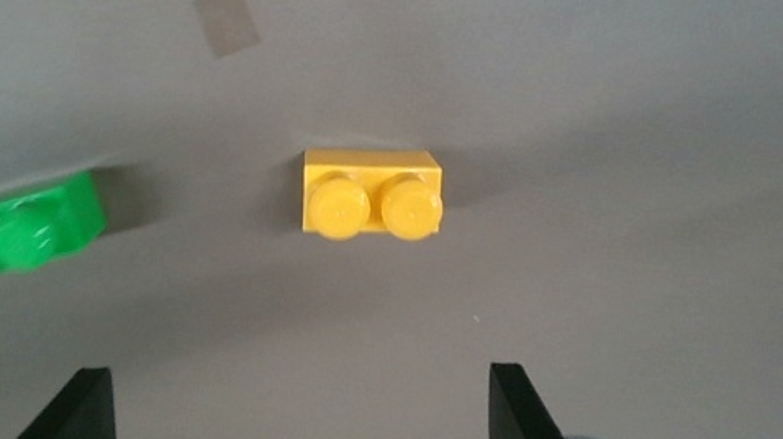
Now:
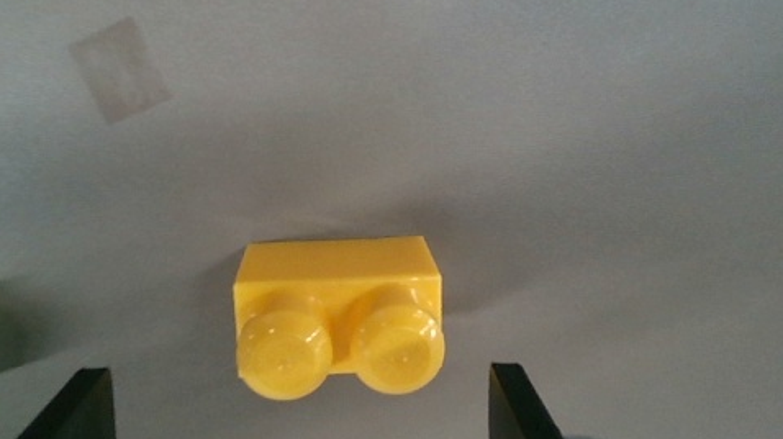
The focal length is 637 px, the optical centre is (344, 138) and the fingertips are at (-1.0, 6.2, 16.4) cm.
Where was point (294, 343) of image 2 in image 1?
[345, 199]
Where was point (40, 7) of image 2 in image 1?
out of view
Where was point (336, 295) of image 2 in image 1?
[371, 177]
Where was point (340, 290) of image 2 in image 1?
[374, 174]
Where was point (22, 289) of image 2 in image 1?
[145, 171]
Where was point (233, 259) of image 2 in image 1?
[297, 158]
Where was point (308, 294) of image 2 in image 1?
[353, 173]
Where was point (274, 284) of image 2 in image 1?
[330, 167]
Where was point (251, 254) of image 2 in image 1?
[310, 153]
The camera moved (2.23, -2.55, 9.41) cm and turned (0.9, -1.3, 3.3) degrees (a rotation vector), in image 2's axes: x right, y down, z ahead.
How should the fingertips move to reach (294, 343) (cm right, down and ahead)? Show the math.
Match in image 1: (345, 199)
Lens distortion: small
With the camera's turn undone = (345, 199) rotated by (-0.9, 1.3, -3.3) degrees = (363, 209)
Parallax in y = 209 - 343 = -134 px
Pixels from centre = 209 - 138 = 71 px
Depth = (focal length * move down - pixels from centre * move ahead) / parallax = (637 * (-2.55) - 71 * 9.41) / (-134) = (-1624.35 - 668.11) / (-134) = -2292.46 / (-134) = 17.1 cm
Right of the camera = (x - centre x) * depth / focal length = (294 - 344) * 17.1 / 637 = -1.3 cm
Down from the camera = (y - centre y) * depth / focal length = (343 - 138) * 17.1 / 637 = 5.5 cm
From the fingertips = (right, down, depth) - fingertips = (-1.3, 5.5, 17.1) - (-1.0, 6.2, 16.4) = (-0.3, -0.7, 0.7) cm
Would the fingertips close on that exact spot? maybe
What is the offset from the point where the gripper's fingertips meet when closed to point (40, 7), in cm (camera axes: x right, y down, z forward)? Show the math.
Match in image 1: out of view, so can't triangulate
Estimated depth ≈ 20.4 cm
Right of the camera = (x - centre x) * depth / focal length = (40 - 344) * 20.4 / 637 = -9.7 cm
Down from the camera = (y - centre y) * depth / focal length = (7 - 138) * 20.4 / 637 = -4.2 cm
From the fingertips = (right, down, depth) - fingertips = (-9.7, -4.2, 20.4) - (-1.0, 6.2, 16.4) = (-8.7, -10.4, 4.0) cm
Would the fingertips close on that exact spot? no
